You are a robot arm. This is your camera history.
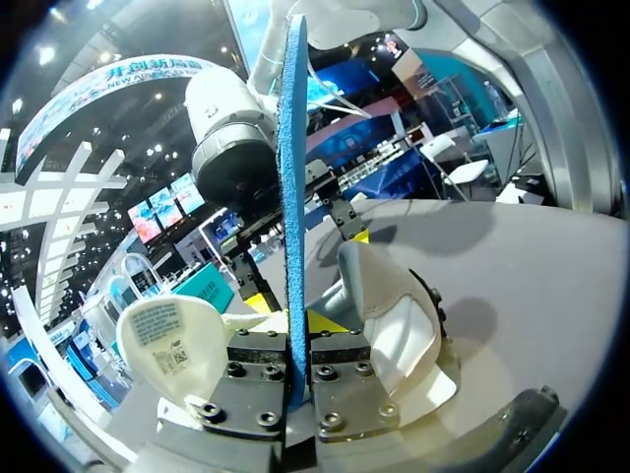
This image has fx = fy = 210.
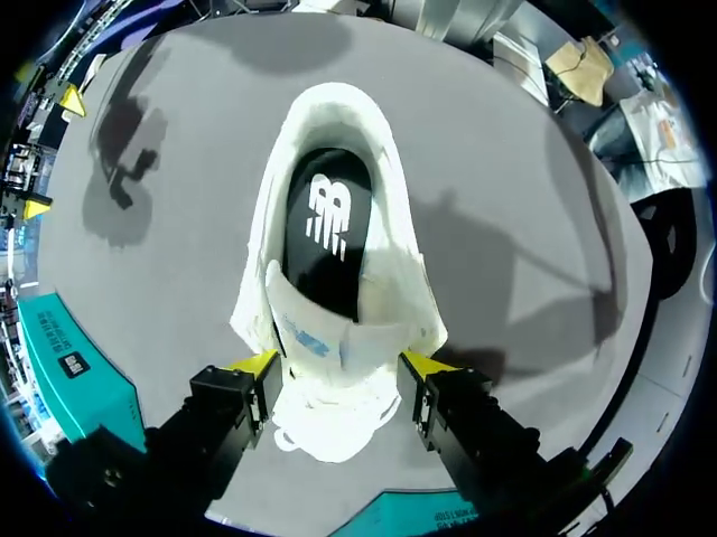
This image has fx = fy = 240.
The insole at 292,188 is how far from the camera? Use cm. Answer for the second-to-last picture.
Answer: 7.6 centimetres
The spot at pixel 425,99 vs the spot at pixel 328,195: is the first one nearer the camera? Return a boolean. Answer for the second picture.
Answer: false
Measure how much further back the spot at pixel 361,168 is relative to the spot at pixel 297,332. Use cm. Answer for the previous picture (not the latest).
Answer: 229.6 centimetres
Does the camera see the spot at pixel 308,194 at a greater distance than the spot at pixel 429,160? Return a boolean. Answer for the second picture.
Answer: false
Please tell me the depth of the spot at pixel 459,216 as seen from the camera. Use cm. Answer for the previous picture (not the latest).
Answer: 27.0 centimetres
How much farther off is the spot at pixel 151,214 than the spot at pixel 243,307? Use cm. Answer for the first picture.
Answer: 449.3 centimetres
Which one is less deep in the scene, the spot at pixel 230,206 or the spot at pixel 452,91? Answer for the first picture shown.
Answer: the spot at pixel 230,206
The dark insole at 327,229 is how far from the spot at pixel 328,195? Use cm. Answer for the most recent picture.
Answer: 2.5 centimetres
